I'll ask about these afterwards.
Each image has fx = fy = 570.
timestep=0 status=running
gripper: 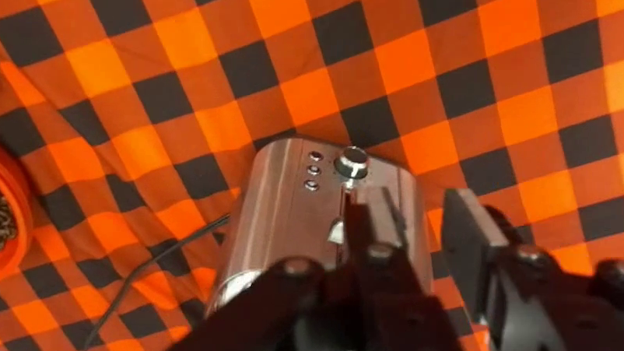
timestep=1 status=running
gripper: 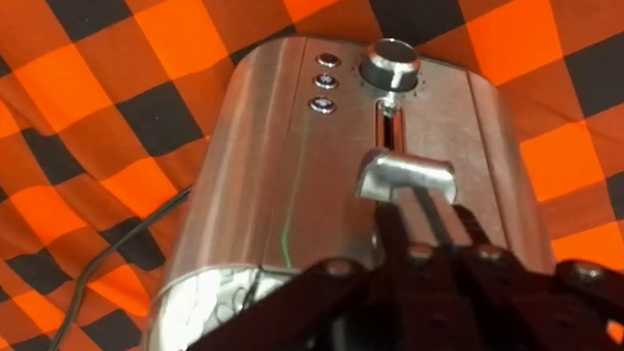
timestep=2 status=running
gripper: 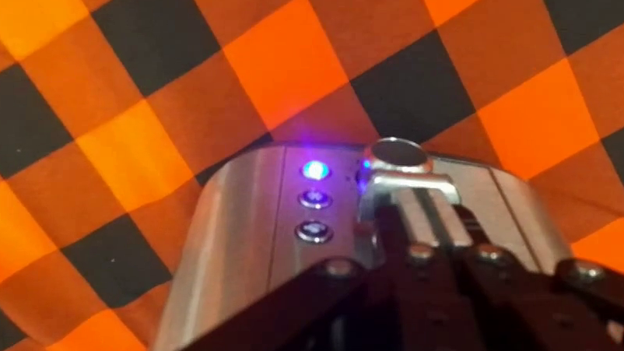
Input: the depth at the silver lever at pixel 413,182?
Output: 17.2 cm
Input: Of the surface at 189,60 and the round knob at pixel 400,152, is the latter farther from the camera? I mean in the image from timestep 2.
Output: No
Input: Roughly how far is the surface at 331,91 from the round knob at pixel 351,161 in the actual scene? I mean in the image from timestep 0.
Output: 6.6 cm
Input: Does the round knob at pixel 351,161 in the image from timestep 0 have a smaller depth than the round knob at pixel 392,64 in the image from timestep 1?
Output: No
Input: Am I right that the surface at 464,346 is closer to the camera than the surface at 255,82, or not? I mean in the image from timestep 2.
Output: Yes
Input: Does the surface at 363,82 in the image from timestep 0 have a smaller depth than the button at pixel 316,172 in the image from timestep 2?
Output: No
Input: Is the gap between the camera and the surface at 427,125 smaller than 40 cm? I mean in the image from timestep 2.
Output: Yes
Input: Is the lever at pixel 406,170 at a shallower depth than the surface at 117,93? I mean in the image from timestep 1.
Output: Yes
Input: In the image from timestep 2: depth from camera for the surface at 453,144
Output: 24.6 cm
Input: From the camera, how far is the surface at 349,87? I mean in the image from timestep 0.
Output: 46.2 cm
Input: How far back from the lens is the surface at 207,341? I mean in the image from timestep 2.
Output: 10.0 cm
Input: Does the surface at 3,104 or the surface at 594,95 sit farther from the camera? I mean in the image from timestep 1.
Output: The surface at 3,104
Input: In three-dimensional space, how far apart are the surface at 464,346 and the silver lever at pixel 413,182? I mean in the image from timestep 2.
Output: 8.4 cm
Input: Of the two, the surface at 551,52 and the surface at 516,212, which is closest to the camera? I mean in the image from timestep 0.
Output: The surface at 551,52
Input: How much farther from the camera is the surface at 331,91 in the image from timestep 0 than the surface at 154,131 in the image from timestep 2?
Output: 21.2 cm
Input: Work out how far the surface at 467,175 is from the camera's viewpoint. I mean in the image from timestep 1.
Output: 21.2 cm
